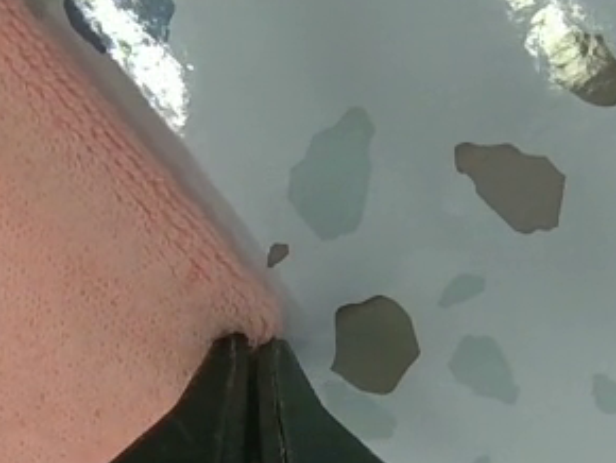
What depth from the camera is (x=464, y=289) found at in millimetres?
141

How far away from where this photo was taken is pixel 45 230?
0.143m

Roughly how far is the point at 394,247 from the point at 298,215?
0.054 ft

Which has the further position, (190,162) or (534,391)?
(534,391)

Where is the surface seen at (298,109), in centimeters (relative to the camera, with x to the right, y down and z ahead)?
(-0.2, -1.8, 12.6)

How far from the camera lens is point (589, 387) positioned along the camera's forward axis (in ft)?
0.492

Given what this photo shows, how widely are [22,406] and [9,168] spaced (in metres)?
0.052

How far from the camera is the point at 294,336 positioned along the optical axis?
0.480ft

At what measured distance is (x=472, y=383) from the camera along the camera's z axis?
0.494 ft

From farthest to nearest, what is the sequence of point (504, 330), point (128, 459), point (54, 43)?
point (504, 330) > point (54, 43) > point (128, 459)

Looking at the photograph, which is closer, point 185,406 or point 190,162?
point 185,406

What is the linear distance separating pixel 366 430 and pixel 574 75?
0.074 metres

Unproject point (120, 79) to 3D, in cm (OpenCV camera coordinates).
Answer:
(-2.8, -2.3, 12.5)

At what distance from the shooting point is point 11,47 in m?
0.126

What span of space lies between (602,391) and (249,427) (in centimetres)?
7.3

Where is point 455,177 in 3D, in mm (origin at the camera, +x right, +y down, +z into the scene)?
(23, -8, 131)

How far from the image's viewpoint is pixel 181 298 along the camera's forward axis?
0.146 meters

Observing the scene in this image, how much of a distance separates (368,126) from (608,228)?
42mm

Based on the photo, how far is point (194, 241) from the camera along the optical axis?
0.458ft

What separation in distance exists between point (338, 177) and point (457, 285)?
28mm

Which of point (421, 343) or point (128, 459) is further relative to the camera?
point (421, 343)

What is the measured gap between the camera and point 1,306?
0.151m

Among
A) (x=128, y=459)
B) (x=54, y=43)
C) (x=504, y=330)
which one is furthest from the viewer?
(x=504, y=330)
